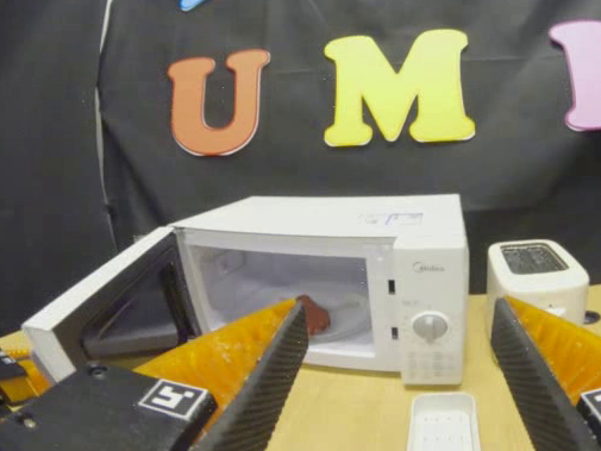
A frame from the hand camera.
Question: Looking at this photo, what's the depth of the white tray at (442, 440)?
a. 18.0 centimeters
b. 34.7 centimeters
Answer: b. 34.7 centimeters

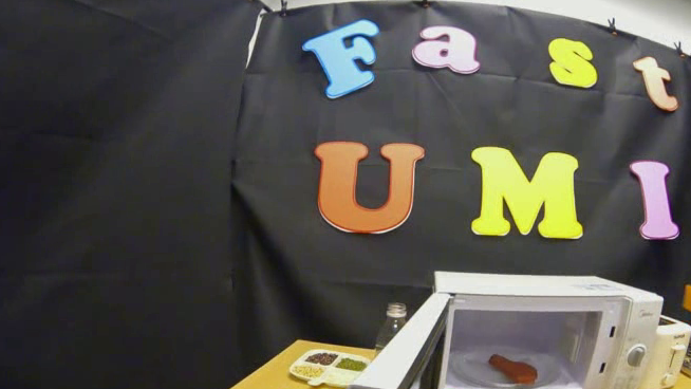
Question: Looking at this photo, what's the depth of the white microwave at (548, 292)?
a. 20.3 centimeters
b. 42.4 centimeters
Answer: b. 42.4 centimeters

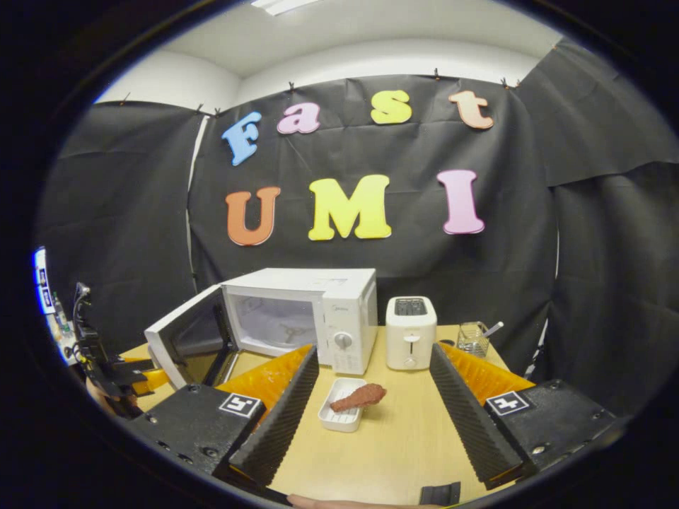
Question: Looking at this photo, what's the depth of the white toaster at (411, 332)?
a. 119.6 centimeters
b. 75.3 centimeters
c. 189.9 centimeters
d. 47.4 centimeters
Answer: d. 47.4 centimeters

